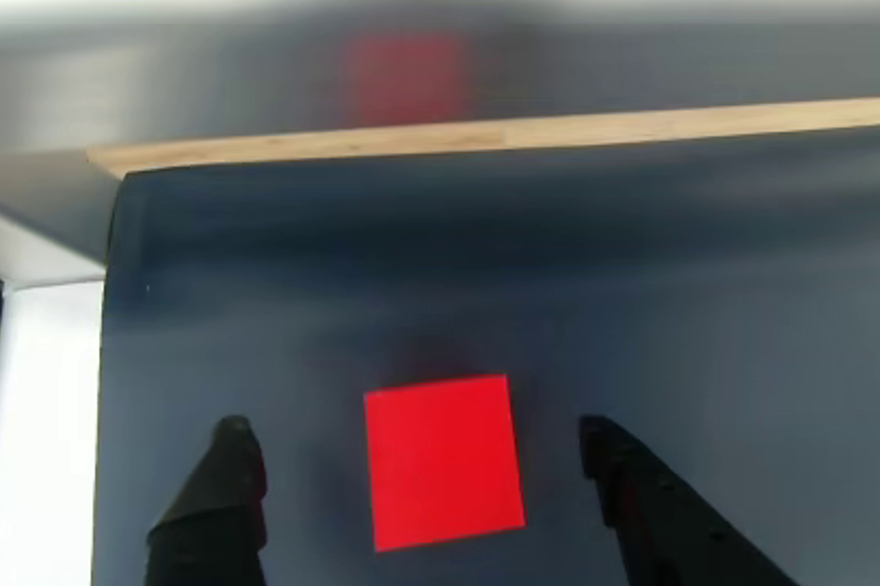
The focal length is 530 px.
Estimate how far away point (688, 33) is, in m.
0.08
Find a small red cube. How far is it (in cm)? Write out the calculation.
Position in the image: (442, 463)
Edges: (431, 383), (452, 540)
Size in pixels = sqrt((452 - 431)^2 + (540 - 383)^2) = 158 px
Physical size: about 3.0 cm
Distance = focal length * physical size / size in pixels = 530 * 3.0 / 158 = 10.1 cm
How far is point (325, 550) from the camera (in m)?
0.13
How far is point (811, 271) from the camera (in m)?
0.16
